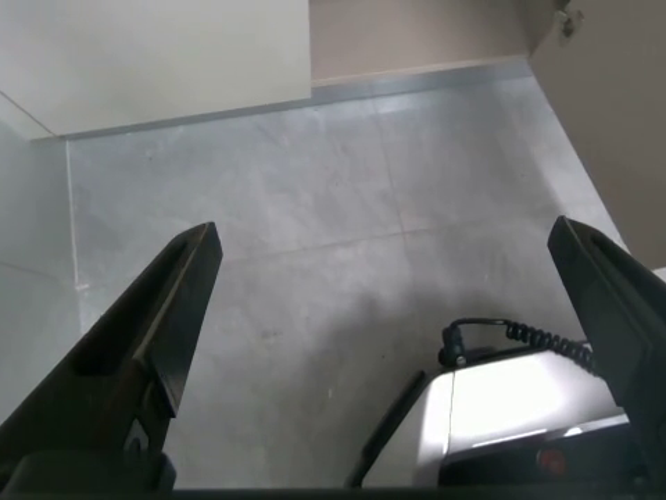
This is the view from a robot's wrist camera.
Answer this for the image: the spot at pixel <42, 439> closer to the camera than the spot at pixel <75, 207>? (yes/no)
Yes
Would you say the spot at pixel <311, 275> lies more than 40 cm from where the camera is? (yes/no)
Yes
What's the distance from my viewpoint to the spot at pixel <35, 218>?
It's about 67.3 cm away.
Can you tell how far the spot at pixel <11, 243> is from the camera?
61.0 cm from the camera.
